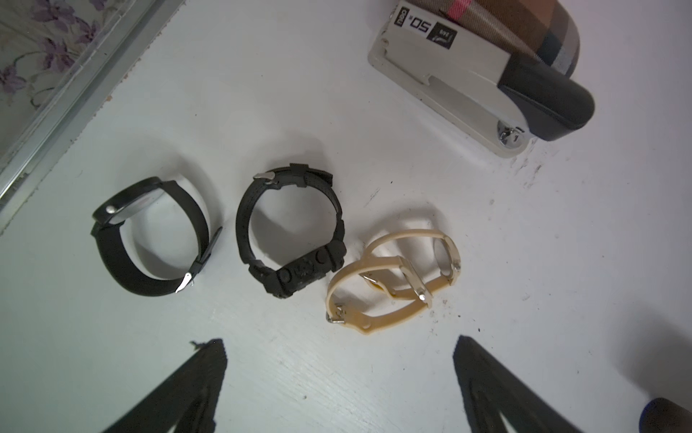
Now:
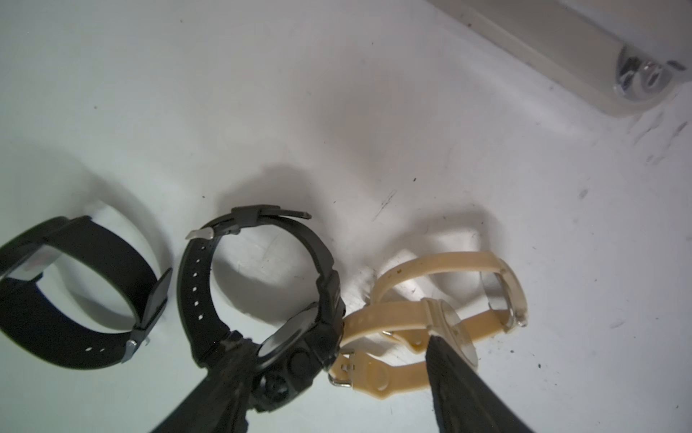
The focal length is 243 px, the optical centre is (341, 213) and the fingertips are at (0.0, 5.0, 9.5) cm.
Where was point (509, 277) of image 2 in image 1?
[448, 240]
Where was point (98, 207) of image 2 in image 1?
[179, 178]
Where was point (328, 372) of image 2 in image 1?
[326, 309]
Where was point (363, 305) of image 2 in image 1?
[355, 261]
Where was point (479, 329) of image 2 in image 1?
[435, 286]
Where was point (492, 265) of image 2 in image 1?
[439, 233]
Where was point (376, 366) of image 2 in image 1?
[361, 315]
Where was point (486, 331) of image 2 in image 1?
[439, 286]
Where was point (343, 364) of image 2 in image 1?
[338, 308]
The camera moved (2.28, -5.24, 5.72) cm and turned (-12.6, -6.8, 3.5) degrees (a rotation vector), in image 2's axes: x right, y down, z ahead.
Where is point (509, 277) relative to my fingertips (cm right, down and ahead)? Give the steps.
Same point in image 1: (448, 240)
Lens distortion: small
Without the rotation = (448, 240) rotated by (12.6, 6.8, -3.5) degrees = (485, 178)
Parallax in y = 178 - 277 = -99 px
Pixels from centre = 178 - 213 = -35 px
Depth = (focal length * move down - pixels from centre * move ahead) / parallax = (243 * (-5.24) - (-35) * 5.72) / (-99) = (-1273.32 - (-200.2)) / (-99) = -1073.12 / (-99) = 10.8 cm
Right of the camera = (x - centre x) * depth / focal length = (509 - 341) * 10.8 / 243 = 7.5 cm
Down from the camera = (y - centre y) * depth / focal length = (277 - 213) * 10.8 / 243 = 2.8 cm
From the fingertips = (right, down, depth) - fingertips = (7.5, 2.8, 10.8) - (0.0, 5.0, 9.5) = (7.5, -2.2, 1.3) cm
Between the fingers? no
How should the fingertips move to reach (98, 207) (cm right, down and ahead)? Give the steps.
Same point in image 1: (179, 178)
Lens distortion: small
Without the rotation = (179, 178) rotated by (12.6, 6.8, -3.5) degrees = (208, 135)
Parallax in x = 208 - 98 = 110 px
Pixels from centre = 208 - 341 = -133 px
Depth = (focal length * move right - pixels from centre * move ahead) / parallax = (243 * 2.28 - (-133) * 5.72) / 110 = (554.04 - (-760.76)) / 110 = 1314.8 / 110 = 12.0 cm
Right of the camera = (x - centre x) * depth / focal length = (98 - 341) * 12.0 / 243 = -12.0 cm
Down from the camera = (y - centre y) * depth / focal length = (207 - 213) * 12.0 / 243 = -0.3 cm
From the fingertips = (right, down, depth) - fingertips = (-12.0, -0.3, 12.0) - (0.0, 5.0, 9.5) = (-12.0, -5.3, 2.5) cm
Between the fingers? no
